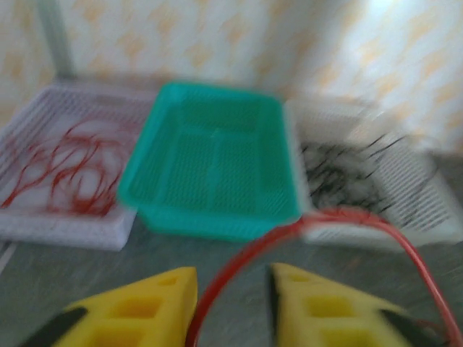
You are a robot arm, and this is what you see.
For the teal basket at pixel (207, 173), the width is 25.8 centimeters.
The white basket at pixel (60, 103) is at a depth of 62.0 centimeters.
The direct distance between the teal basket at pixel (207, 173) and the white basket at pixel (60, 103) works out to 36.5 centimeters.
